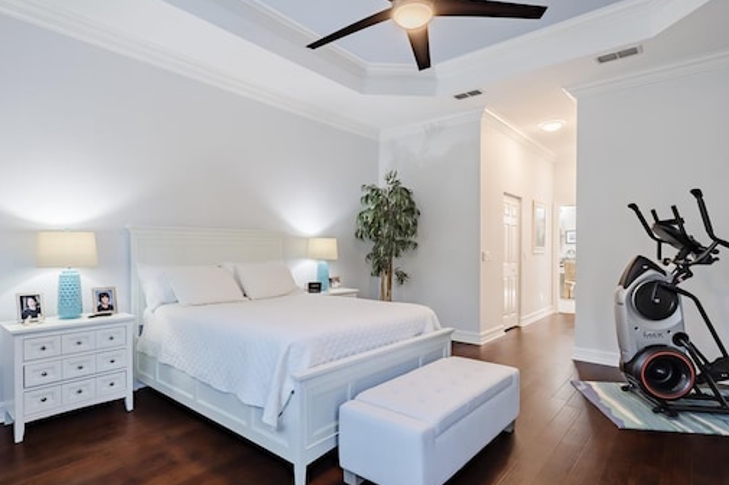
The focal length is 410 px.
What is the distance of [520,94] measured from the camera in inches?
192

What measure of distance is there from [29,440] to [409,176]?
5.08m

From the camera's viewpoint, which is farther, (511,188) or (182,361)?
(511,188)

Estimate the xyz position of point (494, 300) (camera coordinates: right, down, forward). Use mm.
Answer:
(1789, 819, 5758)

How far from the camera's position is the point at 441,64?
471 centimetres

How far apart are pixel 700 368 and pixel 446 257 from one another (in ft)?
9.74

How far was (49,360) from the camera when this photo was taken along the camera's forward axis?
8.71 feet

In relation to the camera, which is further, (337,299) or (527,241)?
(527,241)

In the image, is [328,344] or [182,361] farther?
[182,361]

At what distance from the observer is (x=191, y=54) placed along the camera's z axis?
3.81 meters

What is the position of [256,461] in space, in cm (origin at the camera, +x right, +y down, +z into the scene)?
(-64, 129, 236)

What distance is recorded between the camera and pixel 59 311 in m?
2.88

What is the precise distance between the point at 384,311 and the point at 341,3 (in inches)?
101

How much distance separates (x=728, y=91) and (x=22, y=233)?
6.10 metres

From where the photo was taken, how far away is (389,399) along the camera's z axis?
218cm

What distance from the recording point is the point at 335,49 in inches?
170

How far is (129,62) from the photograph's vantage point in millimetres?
3558

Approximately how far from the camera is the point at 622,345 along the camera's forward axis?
11.2 ft

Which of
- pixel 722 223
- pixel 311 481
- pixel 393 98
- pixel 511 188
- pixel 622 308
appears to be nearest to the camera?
pixel 311 481

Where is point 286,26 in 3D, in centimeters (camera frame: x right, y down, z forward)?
(-72, -198, 383)

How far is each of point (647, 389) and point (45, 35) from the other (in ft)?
17.4

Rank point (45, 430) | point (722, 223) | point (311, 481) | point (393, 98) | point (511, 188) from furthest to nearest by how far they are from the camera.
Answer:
point (511, 188) → point (393, 98) → point (722, 223) → point (45, 430) → point (311, 481)

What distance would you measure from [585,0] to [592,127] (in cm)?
150
